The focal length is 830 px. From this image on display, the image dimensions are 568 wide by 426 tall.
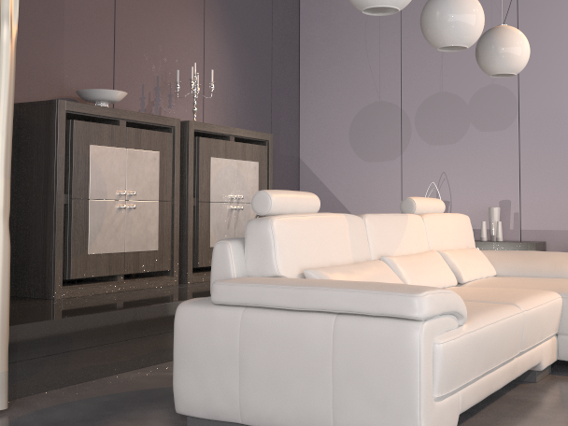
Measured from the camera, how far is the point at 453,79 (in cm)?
679

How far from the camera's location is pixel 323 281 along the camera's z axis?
8.97 feet

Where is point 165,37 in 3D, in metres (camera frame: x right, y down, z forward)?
(-0.85, -1.25, 5.86)

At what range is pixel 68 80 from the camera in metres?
5.05

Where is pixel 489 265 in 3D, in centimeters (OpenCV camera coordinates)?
(117, 30, 473)

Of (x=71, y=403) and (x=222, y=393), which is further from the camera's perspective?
(x=71, y=403)

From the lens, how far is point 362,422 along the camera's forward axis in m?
2.57

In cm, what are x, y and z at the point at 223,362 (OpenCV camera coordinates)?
(-20, 50, 282)

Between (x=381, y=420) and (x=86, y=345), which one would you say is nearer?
(x=381, y=420)

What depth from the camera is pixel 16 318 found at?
3.68 metres

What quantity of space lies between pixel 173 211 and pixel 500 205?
2.75 m

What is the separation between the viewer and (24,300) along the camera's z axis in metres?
4.42

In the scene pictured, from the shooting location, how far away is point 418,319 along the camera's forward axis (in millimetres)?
2485

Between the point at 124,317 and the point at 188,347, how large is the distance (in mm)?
1201

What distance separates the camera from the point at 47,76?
16.1 feet

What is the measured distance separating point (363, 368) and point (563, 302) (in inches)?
71.8

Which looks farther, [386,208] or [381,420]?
[386,208]

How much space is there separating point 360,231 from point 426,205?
108 cm

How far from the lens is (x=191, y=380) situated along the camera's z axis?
2.89m

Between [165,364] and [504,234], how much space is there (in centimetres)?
338

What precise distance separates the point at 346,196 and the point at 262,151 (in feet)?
4.32

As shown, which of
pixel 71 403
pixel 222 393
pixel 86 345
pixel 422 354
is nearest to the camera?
pixel 422 354

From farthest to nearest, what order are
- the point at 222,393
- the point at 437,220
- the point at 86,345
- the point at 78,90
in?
1. the point at 78,90
2. the point at 437,220
3. the point at 86,345
4. the point at 222,393
